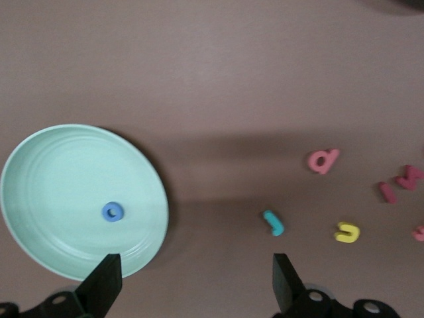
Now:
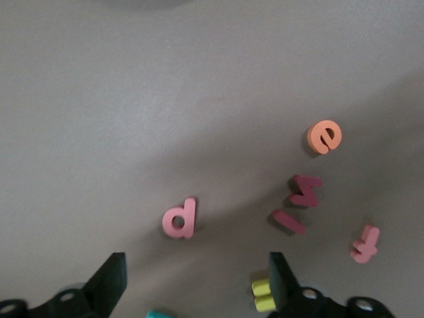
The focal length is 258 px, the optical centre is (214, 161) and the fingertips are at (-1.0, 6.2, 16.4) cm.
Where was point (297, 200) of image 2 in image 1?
[401, 181]
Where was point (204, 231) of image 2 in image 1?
[330, 174]
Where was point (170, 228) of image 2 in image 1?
[313, 163]
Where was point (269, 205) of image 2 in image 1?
[380, 177]
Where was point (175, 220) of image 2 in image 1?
[319, 159]
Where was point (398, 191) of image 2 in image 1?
out of view
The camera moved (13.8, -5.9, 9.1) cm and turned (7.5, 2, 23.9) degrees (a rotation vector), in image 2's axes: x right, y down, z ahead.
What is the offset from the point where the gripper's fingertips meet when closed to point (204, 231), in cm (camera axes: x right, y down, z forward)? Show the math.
Same point in image 1: (330, 174)
Lens distortion: small
With the camera's turn undone = (330, 174) rotated by (-7.5, -2, -23.9) degrees = (322, 161)
Shift in x = 322 - 204 = 118 px
Pixels from centre = 322 - 214 = 108 px
Depth = (focal length · move right - pixels from centre · move ahead) / shift = (258 · 13.8 - 108 · 9.1) / 118 = (3560.4 - 982.8) / 118 = 2577.6 / 118 = 21.8 cm
Right of the camera = (x - centre x) · depth / focal length = (204 - 214) · 21.8 / 258 = -0.8 cm
Down from the camera = (y - centre y) · depth / focal length = (231 - 161) · 21.8 / 258 = 5.9 cm
Offset = (right, down, depth) - fingertips = (-0.8, 5.9, 21.8) - (-1.0, 6.2, 16.4) = (0.2, -0.3, 5.4) cm
Would the fingertips close on that exact spot? no
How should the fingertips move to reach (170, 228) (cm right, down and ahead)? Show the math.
Same point in image 1: (313, 163)
Lens distortion: small
With the camera's turn undone = (313, 163) rotated by (-7.5, -2, -23.9) degrees = (302, 158)
Shift in x = 302 - 170 = 132 px
Pixels from centre = 302 - 214 = 88 px
Depth = (focal length · move right - pixels from centre · move ahead) / shift = (258 · 13.8 - 88 · 9.1) / 132 = (3560.4 - 800.8) / 132 = 2759.6 / 132 = 20.9 cm
Right of the camera = (x - centre x) · depth / focal length = (170 - 214) · 20.9 / 258 = -3.6 cm
Down from the camera = (y - centre y) · depth / focal length = (228 - 161) · 20.9 / 258 = 5.4 cm
Offset = (right, down, depth) - fingertips = (-3.6, 5.4, 20.9) - (-1.0, 6.2, 16.4) = (-2.6, -0.8, 4.5) cm
Would the fingertips close on that exact spot? no
